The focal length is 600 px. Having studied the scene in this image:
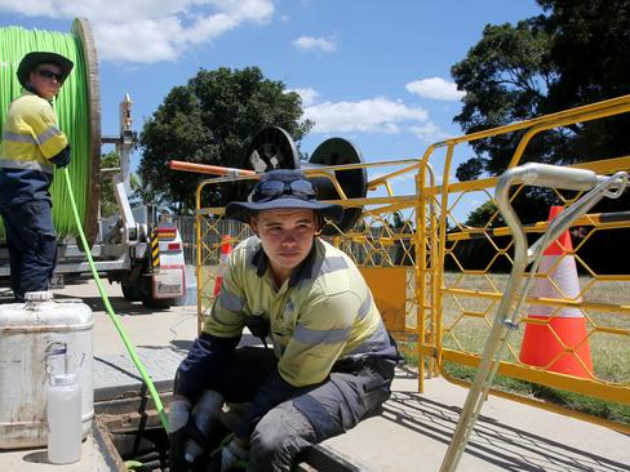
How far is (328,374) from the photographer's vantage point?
8.93 feet

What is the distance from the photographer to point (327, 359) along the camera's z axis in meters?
2.56

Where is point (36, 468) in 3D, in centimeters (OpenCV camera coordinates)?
(-119, 100, 253)

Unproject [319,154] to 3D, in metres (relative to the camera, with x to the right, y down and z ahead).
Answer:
(0.04, -0.76, 5.64)

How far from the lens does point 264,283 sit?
2783mm

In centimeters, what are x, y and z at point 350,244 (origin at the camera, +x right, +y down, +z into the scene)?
(32, 8, 559)

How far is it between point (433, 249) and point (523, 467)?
4.74ft

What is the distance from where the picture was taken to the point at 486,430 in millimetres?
3043

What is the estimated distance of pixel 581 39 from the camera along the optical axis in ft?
69.8

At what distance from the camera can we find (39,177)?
4.42 m

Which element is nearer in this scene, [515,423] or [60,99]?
[515,423]

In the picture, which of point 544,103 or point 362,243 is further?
point 544,103

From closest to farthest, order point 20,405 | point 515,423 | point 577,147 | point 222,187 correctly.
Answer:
point 20,405 < point 515,423 < point 222,187 < point 577,147

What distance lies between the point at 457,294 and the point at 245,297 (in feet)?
4.54

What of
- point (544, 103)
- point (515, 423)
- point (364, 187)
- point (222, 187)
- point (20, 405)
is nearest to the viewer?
point (20, 405)

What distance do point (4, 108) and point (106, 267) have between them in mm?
2455

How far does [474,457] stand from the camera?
8.74ft

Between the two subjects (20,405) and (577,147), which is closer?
(20,405)

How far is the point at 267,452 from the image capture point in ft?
7.79

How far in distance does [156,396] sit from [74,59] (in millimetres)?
4365

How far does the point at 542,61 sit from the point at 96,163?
22.9m

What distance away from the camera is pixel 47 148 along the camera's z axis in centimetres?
445

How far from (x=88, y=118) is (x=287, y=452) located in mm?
4721
